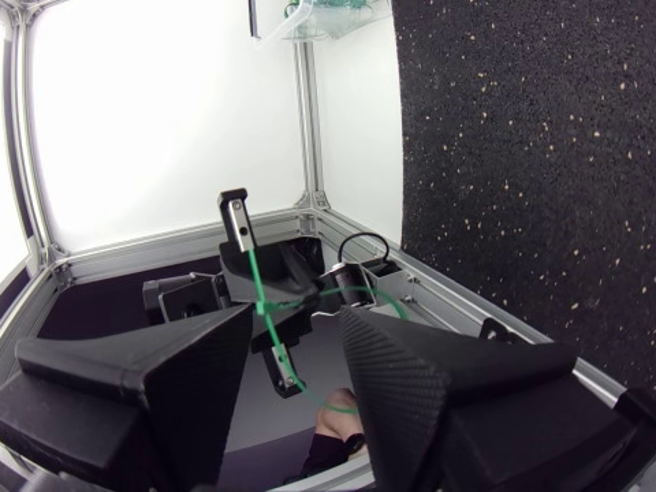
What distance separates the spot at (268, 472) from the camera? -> 112.4 centimeters
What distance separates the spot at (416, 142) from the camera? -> 44.9 centimeters
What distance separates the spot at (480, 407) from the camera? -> 4.2 centimeters
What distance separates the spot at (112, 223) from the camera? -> 64.8 centimeters
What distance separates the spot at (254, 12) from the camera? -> 50.9 centimeters
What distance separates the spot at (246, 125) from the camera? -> 72.4 centimeters
